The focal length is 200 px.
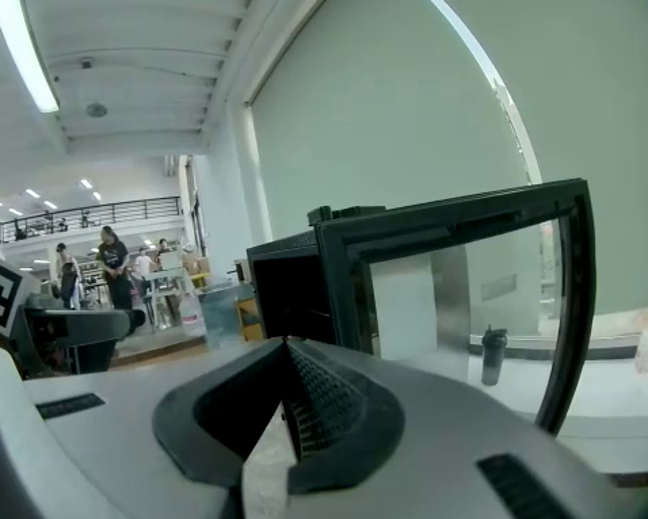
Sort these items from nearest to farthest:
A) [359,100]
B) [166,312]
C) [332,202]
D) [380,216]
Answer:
[380,216], [359,100], [332,202], [166,312]

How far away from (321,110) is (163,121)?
230.4 cm

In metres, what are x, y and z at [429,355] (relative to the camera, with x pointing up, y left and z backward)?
(-0.111, -0.122, -0.223)

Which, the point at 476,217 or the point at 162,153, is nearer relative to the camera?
the point at 476,217

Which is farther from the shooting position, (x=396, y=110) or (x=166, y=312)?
(x=166, y=312)

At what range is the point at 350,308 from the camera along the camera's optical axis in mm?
174

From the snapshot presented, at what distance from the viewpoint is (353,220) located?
165 millimetres

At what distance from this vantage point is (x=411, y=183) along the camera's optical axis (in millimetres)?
881

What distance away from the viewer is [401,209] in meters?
0.167

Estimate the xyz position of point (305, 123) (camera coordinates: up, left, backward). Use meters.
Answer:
(0.948, 0.102, -1.251)

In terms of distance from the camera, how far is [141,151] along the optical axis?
72.47 inches

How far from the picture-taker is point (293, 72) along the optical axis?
118.8 cm

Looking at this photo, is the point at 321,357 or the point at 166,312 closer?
the point at 321,357

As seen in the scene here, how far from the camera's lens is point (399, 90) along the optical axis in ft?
2.514

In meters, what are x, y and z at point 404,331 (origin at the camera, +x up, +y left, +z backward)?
(-0.075, -0.085, -0.212)

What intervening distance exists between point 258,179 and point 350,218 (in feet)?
6.230

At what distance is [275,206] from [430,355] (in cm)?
170.7

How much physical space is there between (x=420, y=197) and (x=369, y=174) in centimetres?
30.2

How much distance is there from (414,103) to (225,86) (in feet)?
6.355

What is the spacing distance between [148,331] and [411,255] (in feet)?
10.404

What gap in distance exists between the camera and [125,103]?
1.202 m

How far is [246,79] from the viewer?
141.4 centimetres

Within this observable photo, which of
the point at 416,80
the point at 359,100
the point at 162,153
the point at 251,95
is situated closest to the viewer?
the point at 416,80
